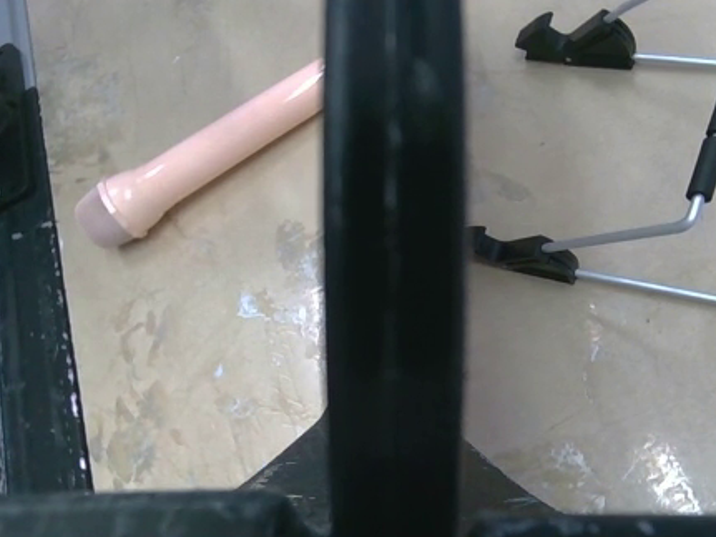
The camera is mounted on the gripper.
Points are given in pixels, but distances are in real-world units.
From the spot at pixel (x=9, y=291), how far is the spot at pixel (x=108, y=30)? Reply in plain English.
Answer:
Roughly 10.4 inches in a straight line.
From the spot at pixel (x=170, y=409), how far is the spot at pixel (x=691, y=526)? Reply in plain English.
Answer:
Roughly 16.8 inches in a straight line.
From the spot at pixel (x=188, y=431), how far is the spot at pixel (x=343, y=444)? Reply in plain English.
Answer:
Roughly 15.4 inches in a straight line.
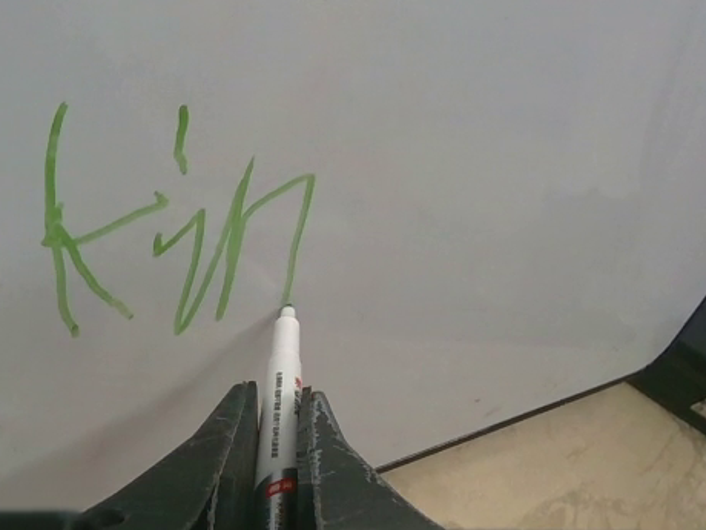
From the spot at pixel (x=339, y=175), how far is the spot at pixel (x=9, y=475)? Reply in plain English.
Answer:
Roughly 5.1 inches in a straight line.
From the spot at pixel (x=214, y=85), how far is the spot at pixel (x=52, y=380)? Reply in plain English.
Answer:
Roughly 3.5 inches in a straight line.
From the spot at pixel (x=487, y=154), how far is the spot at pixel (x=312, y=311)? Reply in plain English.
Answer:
Roughly 2.9 inches in a straight line.
